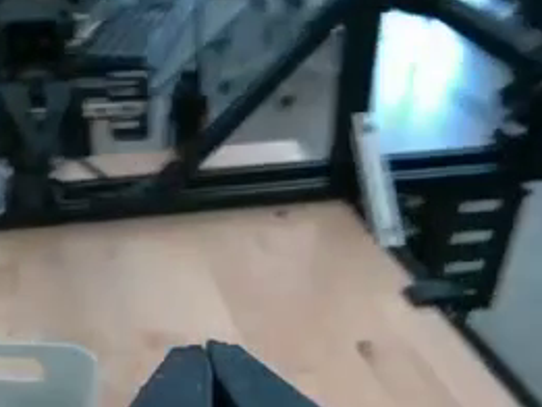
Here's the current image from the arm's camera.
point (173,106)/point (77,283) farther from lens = point (173,106)
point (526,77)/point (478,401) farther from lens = point (526,77)
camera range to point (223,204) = 795 millimeters
